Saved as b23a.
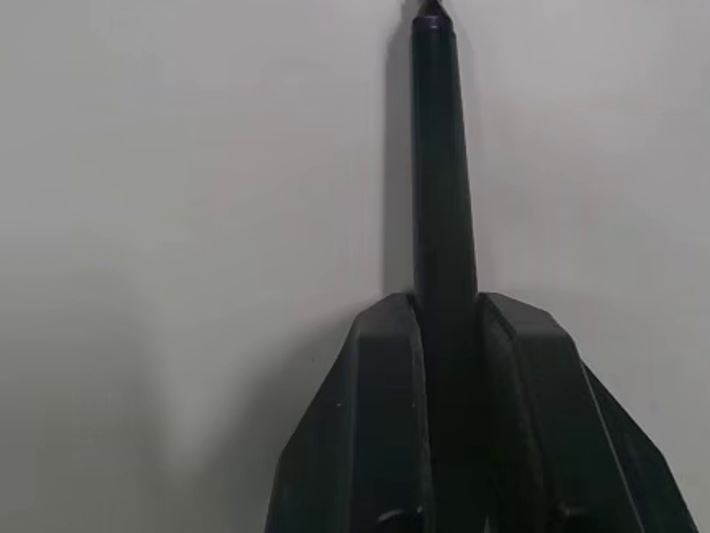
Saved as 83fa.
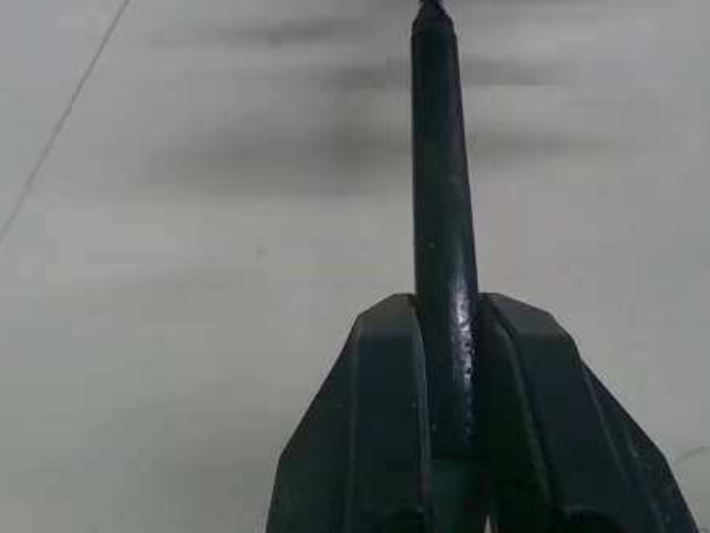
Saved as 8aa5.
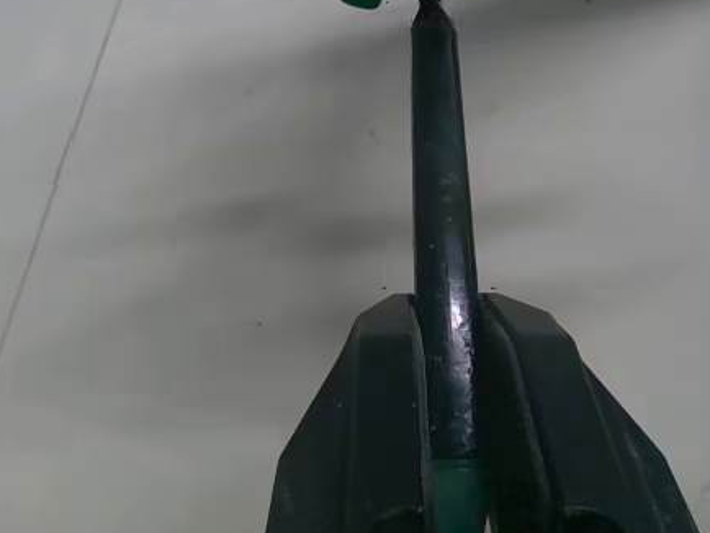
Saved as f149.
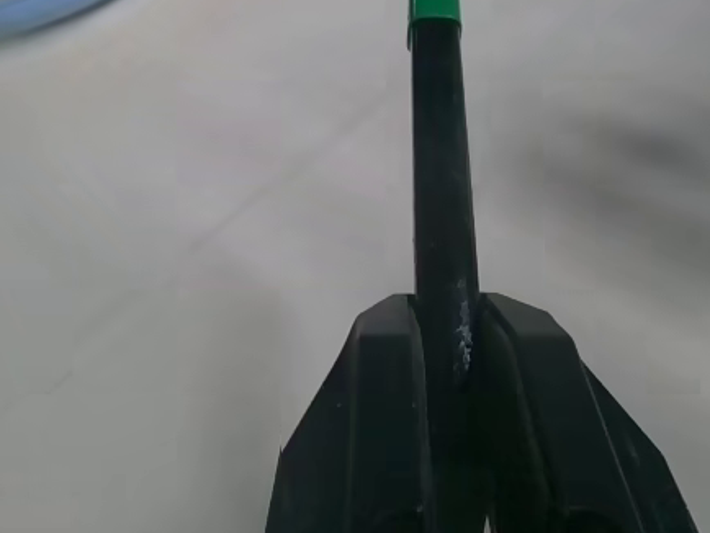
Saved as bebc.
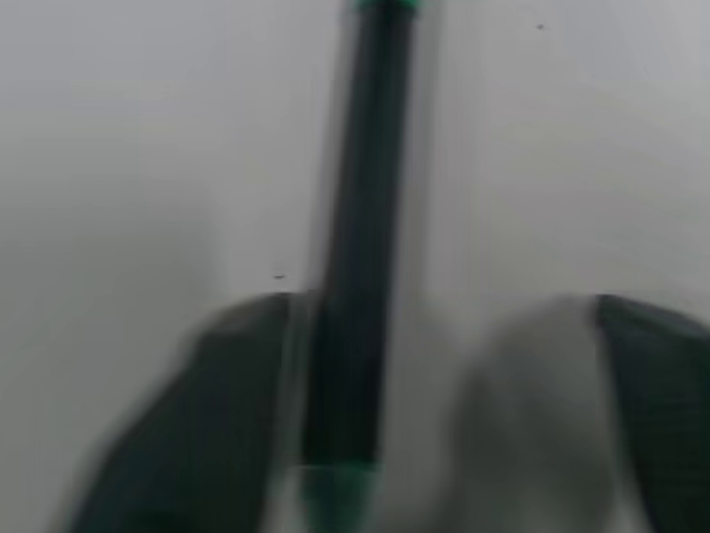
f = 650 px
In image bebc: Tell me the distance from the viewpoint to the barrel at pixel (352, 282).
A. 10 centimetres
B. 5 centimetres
A. 10 centimetres

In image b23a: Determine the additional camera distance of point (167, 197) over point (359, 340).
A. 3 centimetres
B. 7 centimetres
A. 3 centimetres

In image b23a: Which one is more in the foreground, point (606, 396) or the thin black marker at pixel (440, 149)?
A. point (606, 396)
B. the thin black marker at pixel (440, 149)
A. point (606, 396)

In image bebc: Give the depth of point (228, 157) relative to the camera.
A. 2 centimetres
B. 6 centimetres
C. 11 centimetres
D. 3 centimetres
C. 11 centimetres

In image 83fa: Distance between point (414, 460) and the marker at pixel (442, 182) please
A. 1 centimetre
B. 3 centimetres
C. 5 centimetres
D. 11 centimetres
C. 5 centimetres

